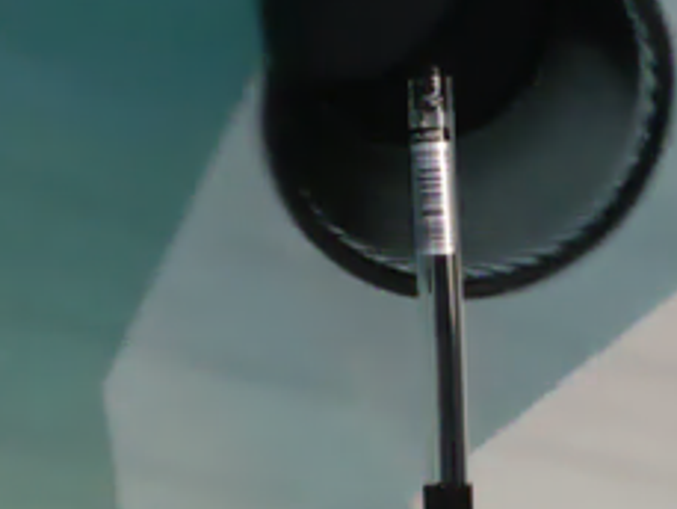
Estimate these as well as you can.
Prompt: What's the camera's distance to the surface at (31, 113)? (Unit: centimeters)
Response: 37.7 cm

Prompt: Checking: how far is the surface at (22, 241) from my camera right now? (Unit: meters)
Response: 0.392 m

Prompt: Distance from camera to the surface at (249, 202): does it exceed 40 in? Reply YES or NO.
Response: NO

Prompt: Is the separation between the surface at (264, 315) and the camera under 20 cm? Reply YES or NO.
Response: NO

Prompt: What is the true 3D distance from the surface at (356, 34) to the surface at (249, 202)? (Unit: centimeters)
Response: 5.9 cm

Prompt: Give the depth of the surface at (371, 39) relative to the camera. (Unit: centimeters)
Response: 37.4 cm

